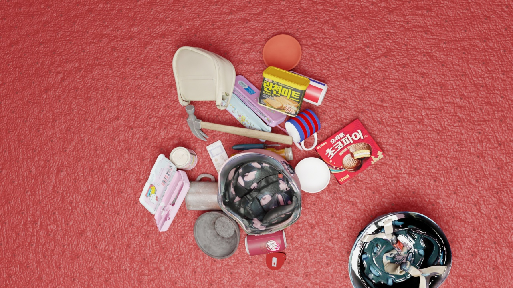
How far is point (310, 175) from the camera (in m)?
1.061
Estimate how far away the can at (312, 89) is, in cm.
111.7
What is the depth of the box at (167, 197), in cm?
111.0
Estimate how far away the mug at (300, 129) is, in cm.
109.2
